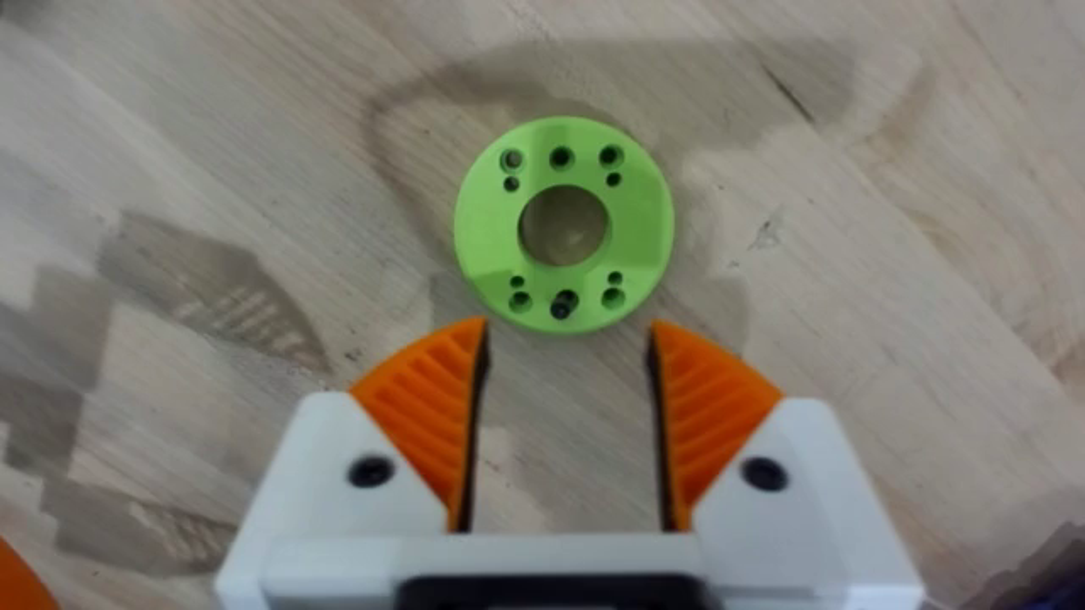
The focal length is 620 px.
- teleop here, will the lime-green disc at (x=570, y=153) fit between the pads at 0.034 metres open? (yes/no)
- No.
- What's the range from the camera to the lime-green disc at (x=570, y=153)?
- The camera is 24.1 centimetres from the lime-green disc at (x=570, y=153).
